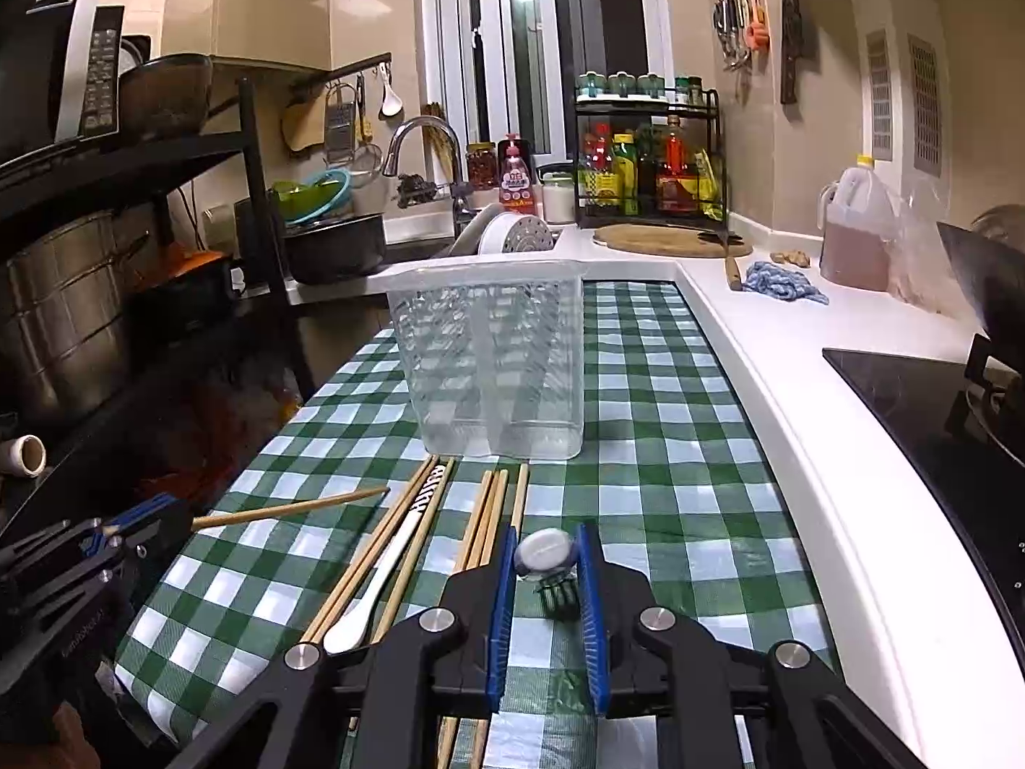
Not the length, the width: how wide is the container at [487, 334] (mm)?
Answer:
Looks like 143 mm.
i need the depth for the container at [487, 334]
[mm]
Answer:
316 mm, roughly.
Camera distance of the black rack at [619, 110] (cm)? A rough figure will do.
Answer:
Approximately 95 cm.
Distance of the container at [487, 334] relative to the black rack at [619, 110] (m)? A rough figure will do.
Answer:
Estimated: 1.03 m.
